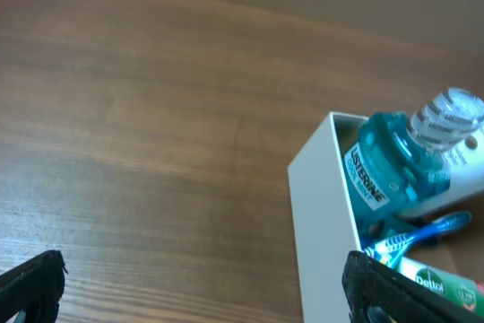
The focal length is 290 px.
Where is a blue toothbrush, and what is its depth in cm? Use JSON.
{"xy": [387, 250], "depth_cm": 27.4}
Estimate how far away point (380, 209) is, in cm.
24.3
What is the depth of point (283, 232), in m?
0.307
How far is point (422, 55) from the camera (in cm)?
53.9
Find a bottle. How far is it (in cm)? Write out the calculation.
Pixel: (397, 174)
Edge pixels: (392, 113), (437, 194)
Apparent size = √((437 − 392)² + (194 − 113)²) = 93 px
Real size ≈ 6.9 cm
Distance = focal length × real size / apparent size = 290 × 6.9 / 93 = 21.5 cm
